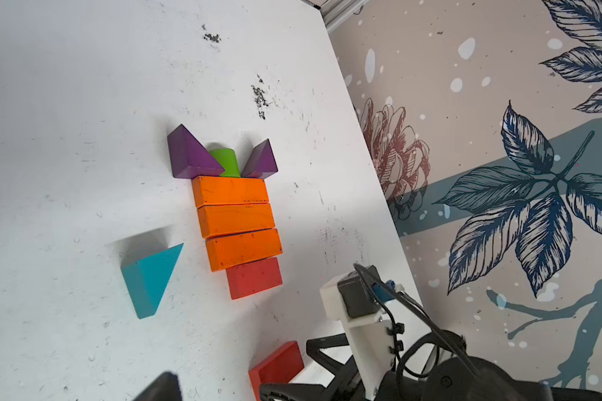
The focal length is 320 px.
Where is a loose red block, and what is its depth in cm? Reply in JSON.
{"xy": [276, 365], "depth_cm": 32.9}
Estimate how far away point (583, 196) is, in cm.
52.5
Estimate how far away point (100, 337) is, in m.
0.23
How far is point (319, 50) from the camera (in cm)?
64.4
